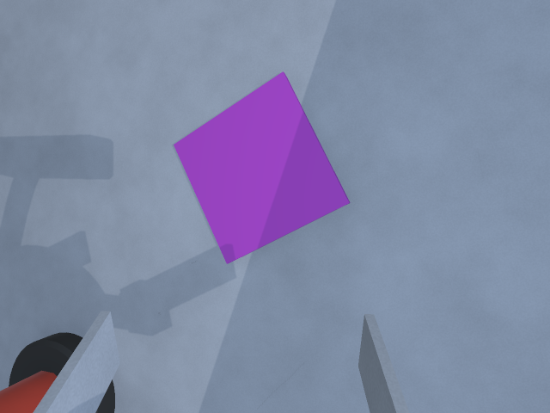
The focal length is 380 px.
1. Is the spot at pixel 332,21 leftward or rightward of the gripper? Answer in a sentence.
It's right for the spot at pixel 332,21.
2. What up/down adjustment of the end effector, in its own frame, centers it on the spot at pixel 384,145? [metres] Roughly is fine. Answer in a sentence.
Nudge it 0.04 m up.
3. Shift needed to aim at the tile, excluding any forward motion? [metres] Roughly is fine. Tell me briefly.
Approximately 0.00 m to the right and 0.02 m up.
